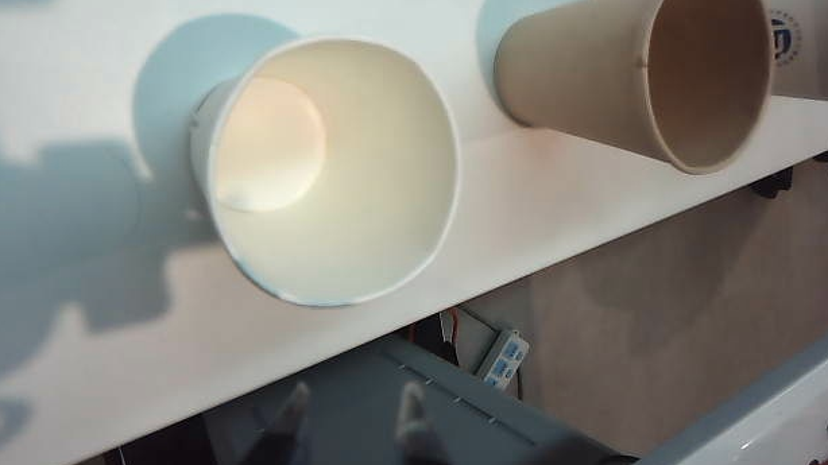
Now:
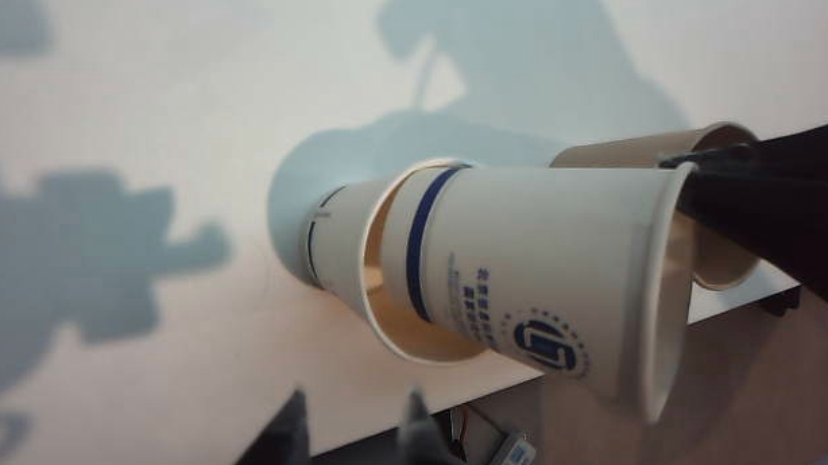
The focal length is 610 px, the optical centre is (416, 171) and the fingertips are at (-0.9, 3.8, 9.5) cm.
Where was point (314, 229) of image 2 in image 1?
[191, 143]
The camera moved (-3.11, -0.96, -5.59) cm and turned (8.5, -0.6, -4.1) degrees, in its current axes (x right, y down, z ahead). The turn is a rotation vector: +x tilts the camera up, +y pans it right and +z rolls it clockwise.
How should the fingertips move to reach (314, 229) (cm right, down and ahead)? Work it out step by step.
In image 1: (191, 143)
Lens distortion: small
With the camera's turn undone = (191, 143) rotated by (-8.5, 0.6, 4.1) degrees = (197, 218)
Shift in x = 197 - 314 = -117 px
Pixels from centre = 197 - 416 = -219 px
Depth = (focal length * move right - pixels from centre * move ahead) / shift = (610 * (-3.11) - (-219) * (-5.59)) / (-117) = (-1897.1 - 1224.21) / (-117) = -3121.31 / (-117) = 26.7 cm
Right of the camera = (x - centre x) * depth / focal length = (314 - 416) * 26.7 / 610 = -4.5 cm
Down from the camera = (y - centre y) * depth / focal length = (229 - 171) * 26.7 / 610 = 2.5 cm
From the fingertips = (right, down, depth) - fingertips = (-4.5, 2.5, 26.7) - (-0.9, 3.8, 9.5) = (-3.6, -1.3, 17.2) cm
Between the fingers? no
